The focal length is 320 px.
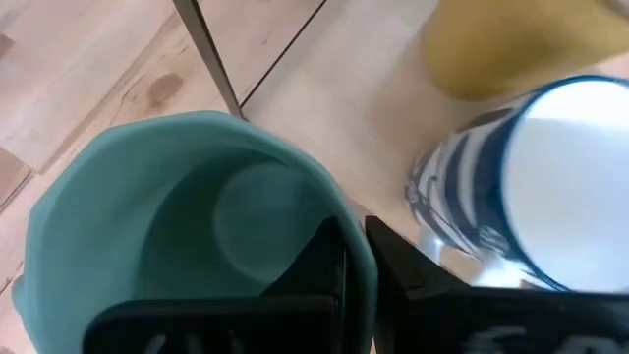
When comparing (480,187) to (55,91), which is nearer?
(480,187)

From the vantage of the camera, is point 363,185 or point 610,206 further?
point 363,185

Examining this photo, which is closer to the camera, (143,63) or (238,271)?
(238,271)

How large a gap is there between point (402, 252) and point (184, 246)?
90mm

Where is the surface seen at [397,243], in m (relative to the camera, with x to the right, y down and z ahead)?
(0.021, 0.017, 0.085)

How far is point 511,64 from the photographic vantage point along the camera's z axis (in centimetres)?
17.0

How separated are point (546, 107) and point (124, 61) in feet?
0.887

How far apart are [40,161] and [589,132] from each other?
0.321 metres

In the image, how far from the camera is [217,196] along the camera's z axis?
0.135 meters

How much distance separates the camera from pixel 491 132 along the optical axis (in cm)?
12.8

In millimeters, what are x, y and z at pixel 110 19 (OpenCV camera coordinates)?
(-159, -121, 241)

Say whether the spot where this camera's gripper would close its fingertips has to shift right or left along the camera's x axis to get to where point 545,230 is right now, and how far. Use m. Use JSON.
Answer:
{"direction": "right", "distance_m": 0.074}

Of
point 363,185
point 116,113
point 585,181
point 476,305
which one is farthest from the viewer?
point 116,113

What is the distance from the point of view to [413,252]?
0.262ft

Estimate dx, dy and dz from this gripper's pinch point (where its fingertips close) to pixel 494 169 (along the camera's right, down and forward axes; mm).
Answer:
(55, -22, 10)

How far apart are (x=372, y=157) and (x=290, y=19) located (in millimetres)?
140

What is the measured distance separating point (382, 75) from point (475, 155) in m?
0.113

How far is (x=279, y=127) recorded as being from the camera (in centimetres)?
21.1

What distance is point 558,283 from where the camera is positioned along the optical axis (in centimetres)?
11.4

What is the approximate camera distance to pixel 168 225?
124 millimetres

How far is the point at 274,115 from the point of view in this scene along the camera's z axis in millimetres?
211

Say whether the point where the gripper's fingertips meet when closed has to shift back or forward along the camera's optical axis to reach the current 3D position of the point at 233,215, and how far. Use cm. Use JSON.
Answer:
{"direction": "forward", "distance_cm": 2.8}

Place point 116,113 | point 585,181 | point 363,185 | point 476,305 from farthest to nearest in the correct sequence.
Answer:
point 116,113 → point 363,185 → point 585,181 → point 476,305

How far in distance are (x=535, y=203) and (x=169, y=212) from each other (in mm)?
139

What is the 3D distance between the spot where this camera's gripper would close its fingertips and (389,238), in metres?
0.023

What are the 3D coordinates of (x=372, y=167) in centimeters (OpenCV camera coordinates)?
(3.6, -0.7, 21.8)

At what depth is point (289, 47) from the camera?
216 mm
